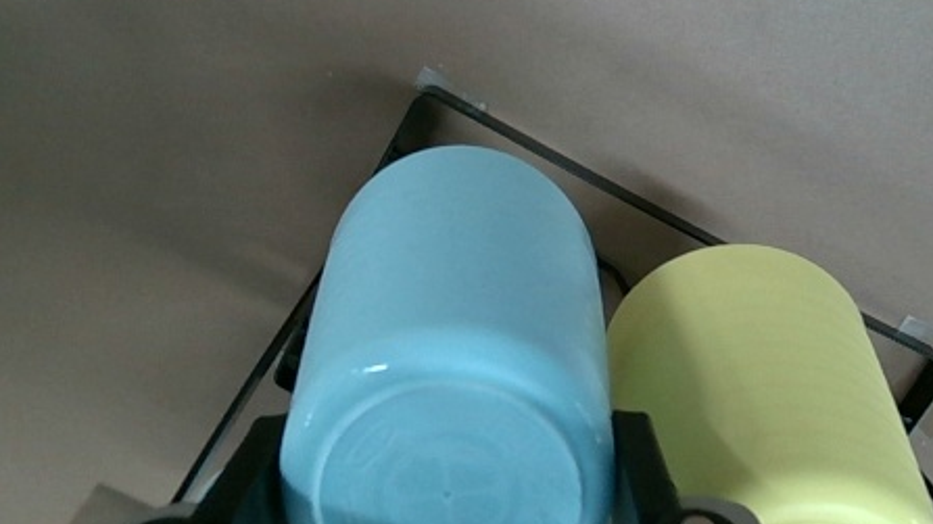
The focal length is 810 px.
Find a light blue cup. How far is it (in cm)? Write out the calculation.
Position in the image: (447, 408)
Endpoints: (295, 386), (608, 386)
Size in the image = 608 - 295 = 313 px
Actual size ≈ 5.4 cm
Distance from the camera = focal length · actual size / size in the image = 810 · 5.4 / 313 = 14.0 cm
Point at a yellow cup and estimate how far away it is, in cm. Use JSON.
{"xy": [771, 387], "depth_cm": 17.9}
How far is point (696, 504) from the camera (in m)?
0.122
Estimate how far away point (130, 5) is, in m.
0.290
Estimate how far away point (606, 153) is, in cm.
30.1
